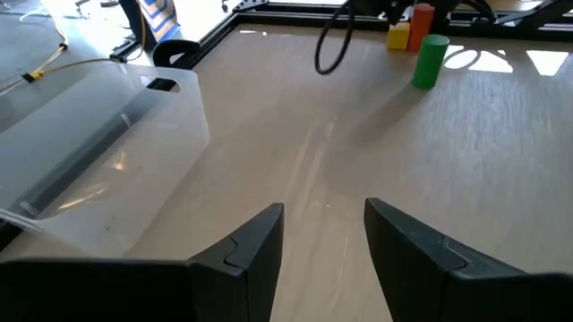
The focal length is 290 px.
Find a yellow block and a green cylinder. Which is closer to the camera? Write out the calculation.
Yellow block: pixel (398, 32), depth ≈ 45.0 cm
Green cylinder: pixel (434, 43), depth ≈ 35.2 cm
Comparison: 35.2 < 45.0
Closer to the camera: green cylinder
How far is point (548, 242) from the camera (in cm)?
23.7
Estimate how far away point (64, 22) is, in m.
3.105
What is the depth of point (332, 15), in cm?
54.7
